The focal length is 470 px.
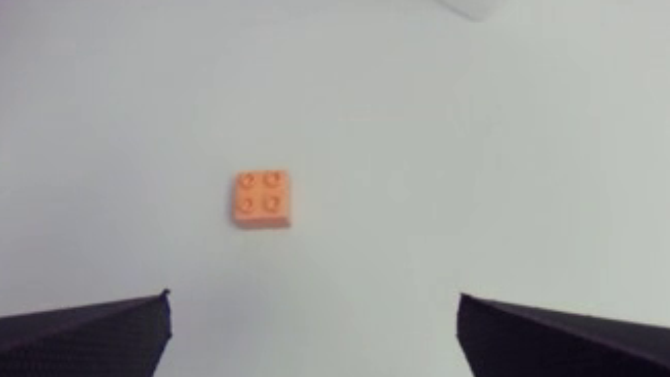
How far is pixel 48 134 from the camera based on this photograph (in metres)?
0.333

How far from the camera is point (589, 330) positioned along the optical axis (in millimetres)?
62

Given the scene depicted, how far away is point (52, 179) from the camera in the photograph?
31.3 centimetres

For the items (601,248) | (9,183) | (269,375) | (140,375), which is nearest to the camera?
(140,375)

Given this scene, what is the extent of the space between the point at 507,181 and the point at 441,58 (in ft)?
0.361

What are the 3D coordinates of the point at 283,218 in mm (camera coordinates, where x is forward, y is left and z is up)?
(281, 31, -18)

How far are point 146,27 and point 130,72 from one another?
0.175 ft

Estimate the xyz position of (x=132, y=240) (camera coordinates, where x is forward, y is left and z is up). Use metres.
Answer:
(0.289, 0.135, -0.035)

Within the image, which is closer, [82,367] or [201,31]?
[82,367]

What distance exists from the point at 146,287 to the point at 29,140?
0.182 meters

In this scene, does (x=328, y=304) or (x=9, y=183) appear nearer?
(x=328, y=304)

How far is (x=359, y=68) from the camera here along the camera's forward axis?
340 mm

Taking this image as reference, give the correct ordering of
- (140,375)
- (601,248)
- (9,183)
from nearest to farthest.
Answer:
(140,375) < (601,248) < (9,183)

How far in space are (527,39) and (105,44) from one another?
1.207 ft

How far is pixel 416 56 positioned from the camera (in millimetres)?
343

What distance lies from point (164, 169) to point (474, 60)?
24.3 centimetres

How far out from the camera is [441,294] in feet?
0.870

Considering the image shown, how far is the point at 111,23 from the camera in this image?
0.385m

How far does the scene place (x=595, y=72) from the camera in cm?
33.1

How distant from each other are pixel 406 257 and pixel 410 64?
0.489ft

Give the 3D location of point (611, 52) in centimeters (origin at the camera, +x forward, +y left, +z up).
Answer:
(34.1, -24.1, 11.7)

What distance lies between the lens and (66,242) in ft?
0.951

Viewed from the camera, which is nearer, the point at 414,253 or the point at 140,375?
the point at 140,375
